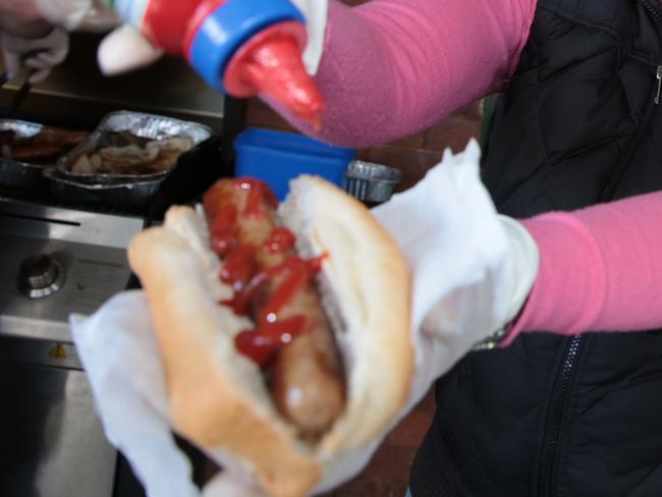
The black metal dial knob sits 107 cm from the camera.
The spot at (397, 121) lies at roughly 79 cm from the camera.
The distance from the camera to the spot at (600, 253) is 68 cm.
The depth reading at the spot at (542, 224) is 70 cm.
